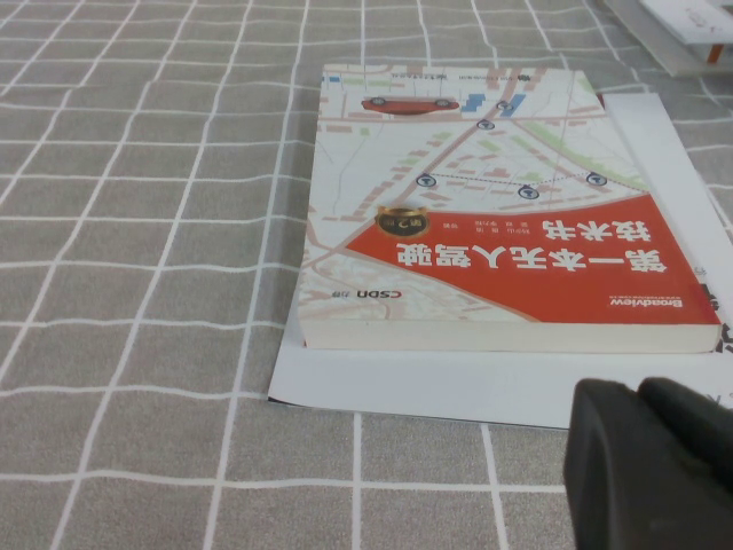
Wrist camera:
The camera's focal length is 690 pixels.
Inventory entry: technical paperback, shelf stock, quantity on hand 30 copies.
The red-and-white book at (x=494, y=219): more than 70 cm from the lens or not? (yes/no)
No
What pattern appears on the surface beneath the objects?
A grid of pale lines
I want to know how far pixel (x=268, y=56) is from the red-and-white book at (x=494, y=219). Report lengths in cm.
Roughly 27.1 cm
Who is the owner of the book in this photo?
The photo does not show who owns the book.
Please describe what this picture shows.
A red and white book with Chinese text on its cover lies on a white sheet over a grey surface with white grid lines, and a dark object is visible at the lower right.
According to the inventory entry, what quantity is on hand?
30 copies
